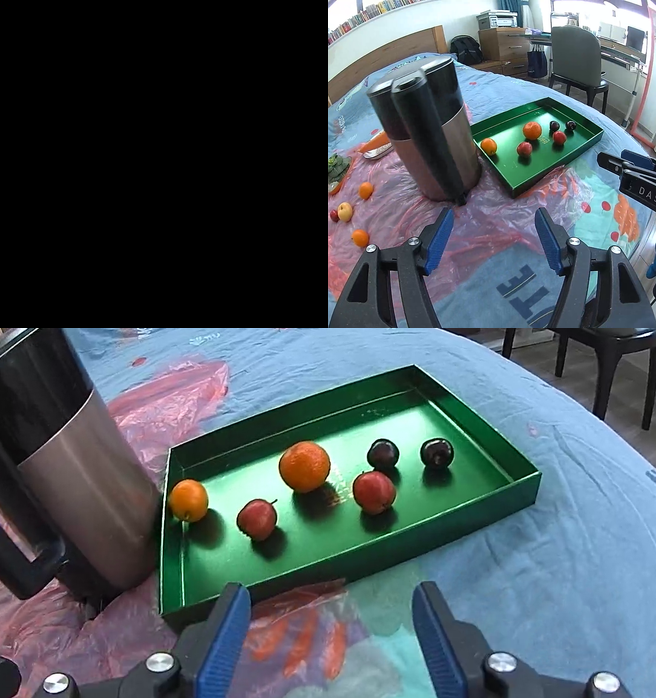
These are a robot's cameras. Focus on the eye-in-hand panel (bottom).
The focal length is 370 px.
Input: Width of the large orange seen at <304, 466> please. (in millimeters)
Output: That'd be about 44 millimeters.
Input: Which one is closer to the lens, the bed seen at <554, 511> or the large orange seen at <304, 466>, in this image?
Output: The bed is the nearer one.
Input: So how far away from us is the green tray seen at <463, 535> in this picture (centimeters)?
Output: The depth is 26.6 centimeters.
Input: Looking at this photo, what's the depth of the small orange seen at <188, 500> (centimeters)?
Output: I'd estimate 31.9 centimeters.
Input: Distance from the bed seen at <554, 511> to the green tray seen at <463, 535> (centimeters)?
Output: Estimated: 7.8 centimeters.
